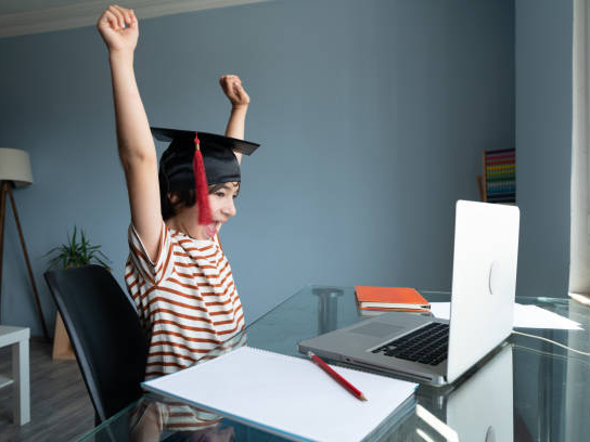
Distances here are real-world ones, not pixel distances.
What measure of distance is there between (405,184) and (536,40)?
46.6 inches

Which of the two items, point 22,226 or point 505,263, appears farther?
point 22,226

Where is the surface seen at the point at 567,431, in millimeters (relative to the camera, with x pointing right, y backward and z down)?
(324, -509, 250)

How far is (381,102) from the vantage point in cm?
290

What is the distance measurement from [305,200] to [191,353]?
2.18 m

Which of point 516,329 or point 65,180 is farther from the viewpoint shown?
point 65,180

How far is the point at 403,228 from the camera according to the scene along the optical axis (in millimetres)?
2867

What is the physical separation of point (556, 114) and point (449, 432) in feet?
4.83

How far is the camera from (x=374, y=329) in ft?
2.94

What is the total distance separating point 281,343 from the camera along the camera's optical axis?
843 millimetres

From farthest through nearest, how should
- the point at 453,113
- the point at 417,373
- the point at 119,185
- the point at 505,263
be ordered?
the point at 119,185, the point at 453,113, the point at 505,263, the point at 417,373

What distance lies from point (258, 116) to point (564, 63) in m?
2.05

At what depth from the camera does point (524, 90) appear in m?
2.06

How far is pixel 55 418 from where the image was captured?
219 centimetres

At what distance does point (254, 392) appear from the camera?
555 millimetres

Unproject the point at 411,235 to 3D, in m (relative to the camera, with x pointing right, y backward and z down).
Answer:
(0.78, -2.85, 0.10)

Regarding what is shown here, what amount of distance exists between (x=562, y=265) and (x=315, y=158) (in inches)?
72.1

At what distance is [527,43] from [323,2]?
152cm

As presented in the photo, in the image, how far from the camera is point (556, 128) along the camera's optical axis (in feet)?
5.15

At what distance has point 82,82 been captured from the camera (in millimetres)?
3563

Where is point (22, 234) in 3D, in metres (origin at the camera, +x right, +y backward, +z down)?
(-2.39, -3.65, 0.12)

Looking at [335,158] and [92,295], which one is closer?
[92,295]

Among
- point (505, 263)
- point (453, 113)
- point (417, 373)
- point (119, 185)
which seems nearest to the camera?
point (417, 373)
